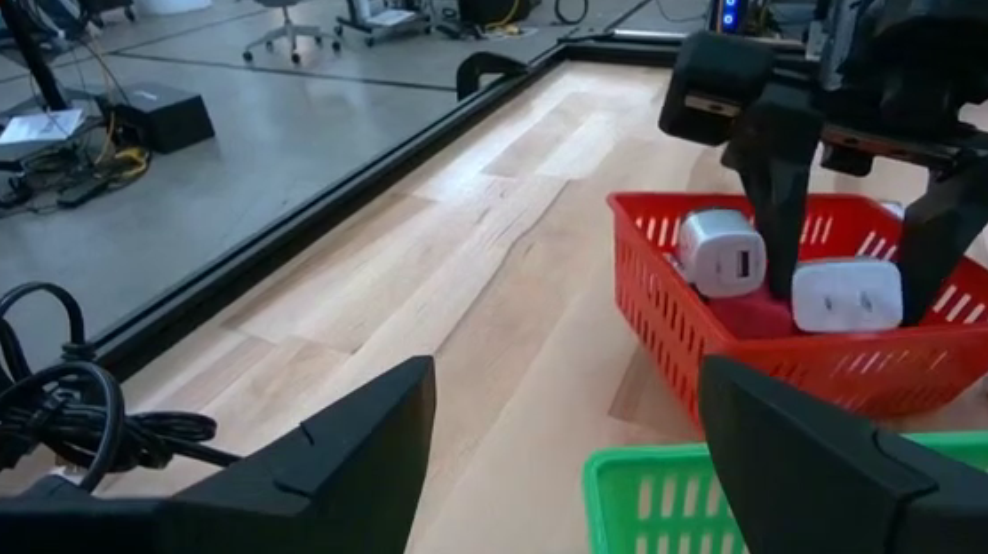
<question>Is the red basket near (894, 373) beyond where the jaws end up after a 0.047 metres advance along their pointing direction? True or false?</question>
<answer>true</answer>
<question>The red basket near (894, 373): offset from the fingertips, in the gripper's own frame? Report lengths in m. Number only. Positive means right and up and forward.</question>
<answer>[0.134, -0.055, 0.097]</answer>
